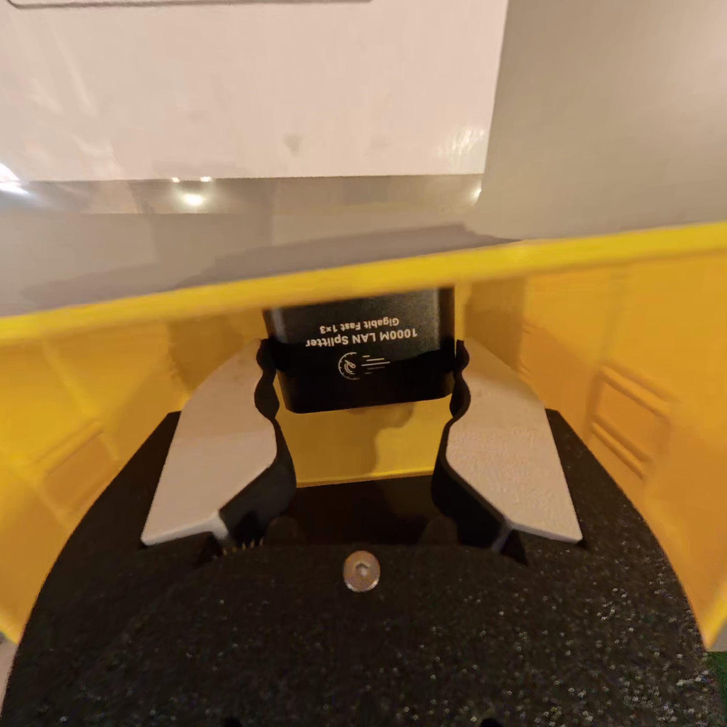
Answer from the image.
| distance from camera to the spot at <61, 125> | 12.1 cm |
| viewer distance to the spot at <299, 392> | 12.6 cm |
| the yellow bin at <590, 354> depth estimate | 11.2 cm |
